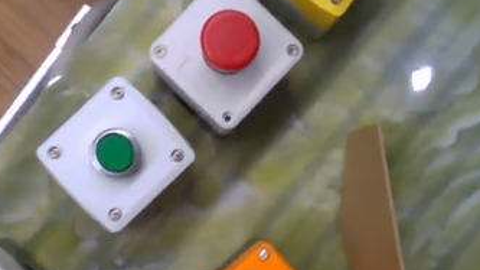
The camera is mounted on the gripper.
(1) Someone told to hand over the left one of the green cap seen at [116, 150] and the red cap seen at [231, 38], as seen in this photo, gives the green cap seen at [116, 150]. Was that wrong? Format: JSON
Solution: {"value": "no"}
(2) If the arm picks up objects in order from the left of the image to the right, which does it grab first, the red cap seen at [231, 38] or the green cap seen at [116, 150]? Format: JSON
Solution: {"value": "the green cap"}
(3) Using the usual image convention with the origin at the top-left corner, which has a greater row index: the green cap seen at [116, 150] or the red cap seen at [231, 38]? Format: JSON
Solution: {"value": "the green cap"}
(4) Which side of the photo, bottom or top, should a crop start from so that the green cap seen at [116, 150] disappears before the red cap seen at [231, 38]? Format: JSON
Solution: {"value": "bottom"}
